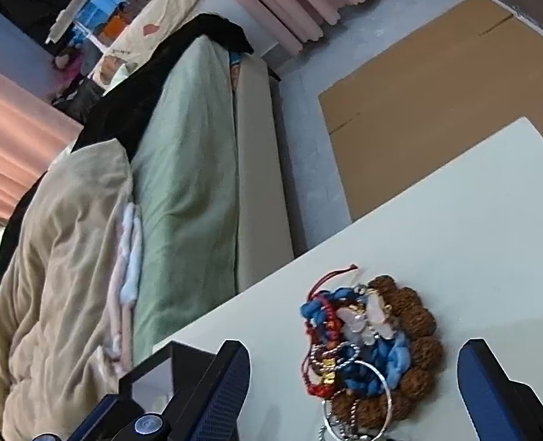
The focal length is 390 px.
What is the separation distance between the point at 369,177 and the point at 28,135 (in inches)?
69.23

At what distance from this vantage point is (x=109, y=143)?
0.79m

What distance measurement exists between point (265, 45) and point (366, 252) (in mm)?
1507

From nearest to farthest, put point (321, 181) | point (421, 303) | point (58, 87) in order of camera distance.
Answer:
point (421, 303)
point (321, 181)
point (58, 87)

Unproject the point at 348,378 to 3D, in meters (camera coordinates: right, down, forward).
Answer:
(0.041, 0.089, 0.203)

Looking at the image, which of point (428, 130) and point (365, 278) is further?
point (428, 130)

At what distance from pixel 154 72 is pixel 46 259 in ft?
2.21

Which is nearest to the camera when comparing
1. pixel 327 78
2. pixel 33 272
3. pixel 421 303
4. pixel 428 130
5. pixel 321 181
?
pixel 421 303

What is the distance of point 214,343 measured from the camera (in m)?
0.35

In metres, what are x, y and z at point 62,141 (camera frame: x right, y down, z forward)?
(-1.101, -0.414, 1.777)

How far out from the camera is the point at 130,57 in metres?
1.58

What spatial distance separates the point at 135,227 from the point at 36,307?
37.8cm

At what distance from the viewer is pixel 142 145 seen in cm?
93.5

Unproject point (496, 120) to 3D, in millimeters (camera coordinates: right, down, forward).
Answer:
(488, -234, 739)

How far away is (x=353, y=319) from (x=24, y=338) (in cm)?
88.2

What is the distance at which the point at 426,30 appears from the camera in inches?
42.32

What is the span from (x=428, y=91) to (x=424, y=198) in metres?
0.82

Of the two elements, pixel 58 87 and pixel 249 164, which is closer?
pixel 249 164

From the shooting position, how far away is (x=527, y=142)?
204 mm

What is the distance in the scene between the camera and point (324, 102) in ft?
4.17

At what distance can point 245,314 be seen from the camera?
0.34 m

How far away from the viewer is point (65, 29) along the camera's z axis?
1518mm

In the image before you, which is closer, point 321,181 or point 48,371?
point 48,371
